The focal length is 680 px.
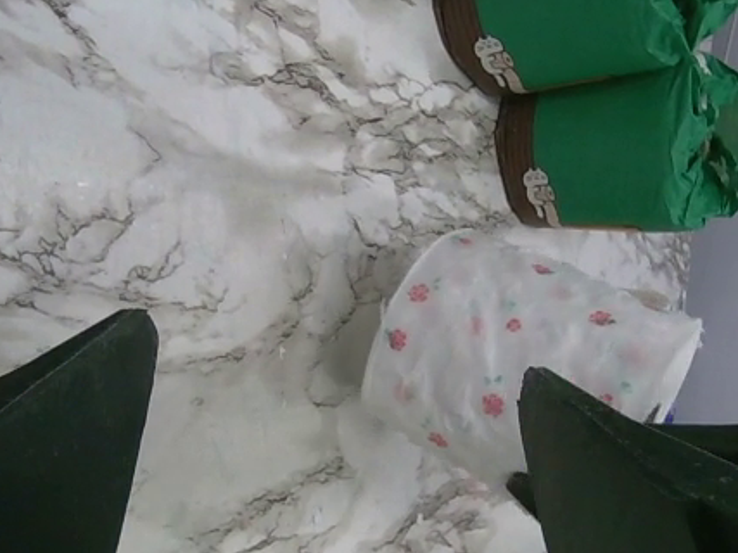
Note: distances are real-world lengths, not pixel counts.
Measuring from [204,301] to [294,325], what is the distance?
5.5cm

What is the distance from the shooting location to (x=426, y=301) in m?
0.288

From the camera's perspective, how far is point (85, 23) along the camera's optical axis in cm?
24.9

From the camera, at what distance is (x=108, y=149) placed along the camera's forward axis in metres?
0.257

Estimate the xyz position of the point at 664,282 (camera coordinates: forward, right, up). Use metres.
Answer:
(0.736, 0.320, -0.007)

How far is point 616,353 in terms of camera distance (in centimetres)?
25.8

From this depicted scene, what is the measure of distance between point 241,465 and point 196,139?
14.9cm

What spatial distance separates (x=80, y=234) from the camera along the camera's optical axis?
0.251m

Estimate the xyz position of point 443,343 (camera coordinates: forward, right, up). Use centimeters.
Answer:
(28.2, 3.1, -2.8)

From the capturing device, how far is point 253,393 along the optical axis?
12.45 inches

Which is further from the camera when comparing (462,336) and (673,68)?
(673,68)

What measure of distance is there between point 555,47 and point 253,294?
0.724ft

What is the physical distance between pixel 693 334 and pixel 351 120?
0.640 feet

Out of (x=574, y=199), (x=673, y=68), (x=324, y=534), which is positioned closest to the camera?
(x=324, y=534)

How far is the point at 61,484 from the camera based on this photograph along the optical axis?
105 mm

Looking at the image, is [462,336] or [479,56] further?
[479,56]

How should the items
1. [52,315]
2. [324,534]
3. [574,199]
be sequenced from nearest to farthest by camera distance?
[52,315]
[324,534]
[574,199]

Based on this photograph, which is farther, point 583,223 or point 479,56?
point 583,223

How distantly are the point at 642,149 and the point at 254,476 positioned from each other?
0.943 ft

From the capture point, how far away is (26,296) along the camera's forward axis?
0.237 m

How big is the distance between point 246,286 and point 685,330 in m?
0.187

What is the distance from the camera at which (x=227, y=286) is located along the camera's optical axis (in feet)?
0.992

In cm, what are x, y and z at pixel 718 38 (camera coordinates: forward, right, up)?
(82.6, 42.1, 28.7)
